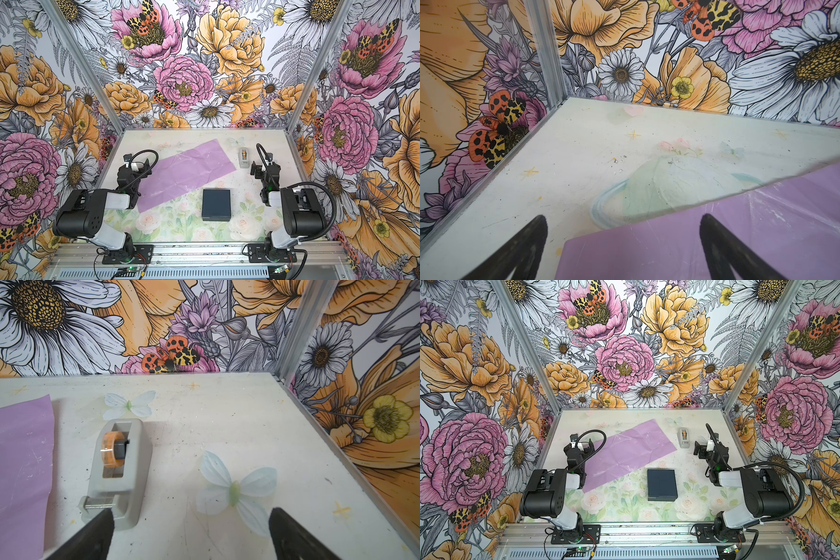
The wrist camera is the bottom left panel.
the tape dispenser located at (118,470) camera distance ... 18 cm.
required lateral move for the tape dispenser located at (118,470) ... Left.
